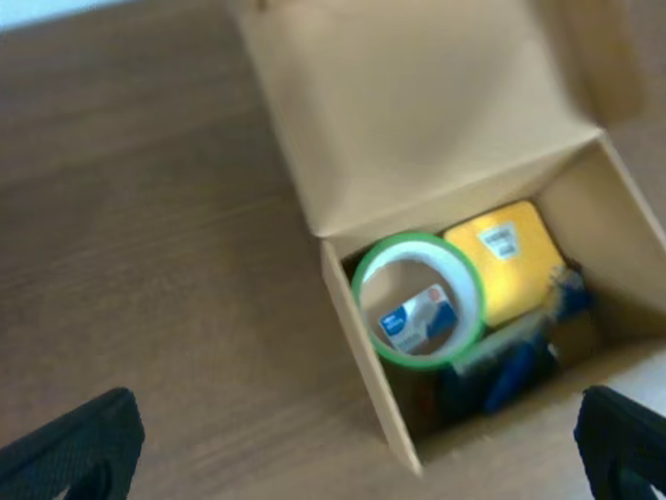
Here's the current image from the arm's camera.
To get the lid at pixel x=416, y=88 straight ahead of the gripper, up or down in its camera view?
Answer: Up.
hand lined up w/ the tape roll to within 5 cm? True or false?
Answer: False.
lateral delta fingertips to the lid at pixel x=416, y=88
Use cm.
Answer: 3.2 cm right.
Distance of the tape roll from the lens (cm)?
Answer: 31.8 cm.
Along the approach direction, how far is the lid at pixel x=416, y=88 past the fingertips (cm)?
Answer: 21.0 cm.
